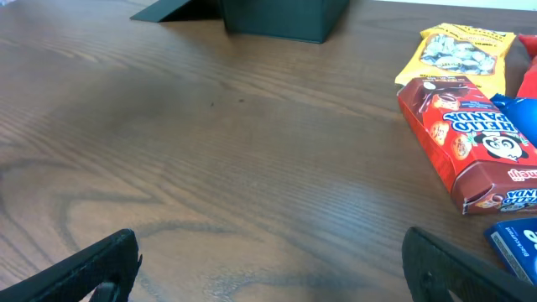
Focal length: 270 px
### Quick check: the red glossy biscuit-treat packet located at (529, 87) or the blue packet located at (512, 235), which is closer to the claw?
blue packet

